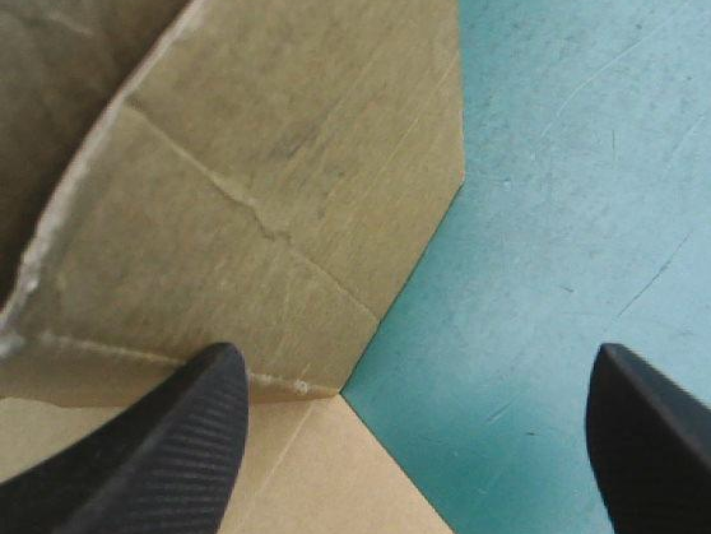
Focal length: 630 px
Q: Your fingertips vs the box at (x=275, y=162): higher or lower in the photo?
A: lower
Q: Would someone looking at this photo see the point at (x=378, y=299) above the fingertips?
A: yes
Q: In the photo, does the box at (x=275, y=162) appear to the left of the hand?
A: yes
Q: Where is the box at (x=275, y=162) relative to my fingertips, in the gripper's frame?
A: left 1.0 inches, up 1.7 inches and forward 0.3 inches
